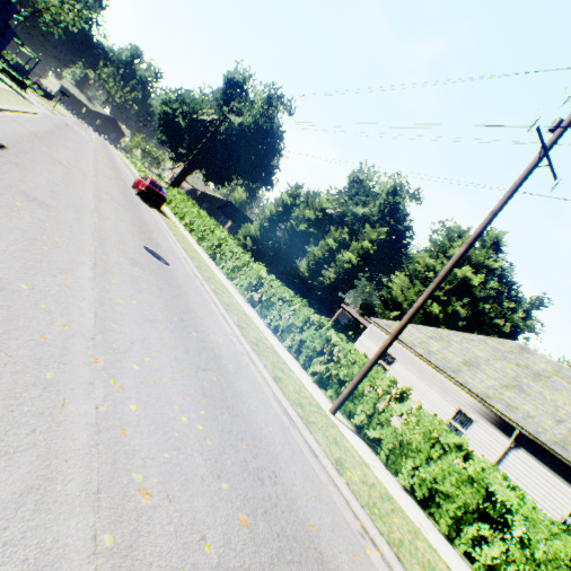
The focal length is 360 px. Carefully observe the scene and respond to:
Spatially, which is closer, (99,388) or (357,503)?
(99,388)

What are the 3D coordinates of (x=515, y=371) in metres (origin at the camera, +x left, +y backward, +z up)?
(-11.74, -19.15, -4.39)

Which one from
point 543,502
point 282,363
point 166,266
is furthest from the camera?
point 543,502

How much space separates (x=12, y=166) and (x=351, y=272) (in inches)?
1810

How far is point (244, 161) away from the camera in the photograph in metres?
58.8

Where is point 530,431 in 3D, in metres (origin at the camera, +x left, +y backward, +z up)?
(-9.91, -15.25, -5.89)

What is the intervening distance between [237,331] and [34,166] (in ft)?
26.1

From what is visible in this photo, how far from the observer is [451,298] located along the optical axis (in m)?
47.0

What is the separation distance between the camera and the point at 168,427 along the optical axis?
4.21m

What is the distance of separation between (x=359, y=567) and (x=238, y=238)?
135 ft

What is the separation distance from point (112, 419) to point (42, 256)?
347 cm

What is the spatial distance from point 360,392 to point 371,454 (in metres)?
1.67

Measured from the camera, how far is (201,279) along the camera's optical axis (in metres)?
13.8

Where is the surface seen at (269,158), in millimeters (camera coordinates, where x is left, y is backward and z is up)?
(2893, -60883, 21783)

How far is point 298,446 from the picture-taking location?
21.6ft

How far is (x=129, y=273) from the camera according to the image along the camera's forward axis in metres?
8.11

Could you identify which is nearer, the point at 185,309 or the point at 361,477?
the point at 361,477

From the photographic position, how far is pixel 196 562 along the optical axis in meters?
2.94

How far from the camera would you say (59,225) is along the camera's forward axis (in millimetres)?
7557

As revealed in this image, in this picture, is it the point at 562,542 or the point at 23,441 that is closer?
the point at 23,441

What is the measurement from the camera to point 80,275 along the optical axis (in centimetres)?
608

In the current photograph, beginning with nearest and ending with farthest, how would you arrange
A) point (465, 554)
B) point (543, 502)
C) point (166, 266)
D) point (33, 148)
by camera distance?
point (465, 554) → point (166, 266) → point (33, 148) → point (543, 502)

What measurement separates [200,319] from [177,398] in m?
4.27
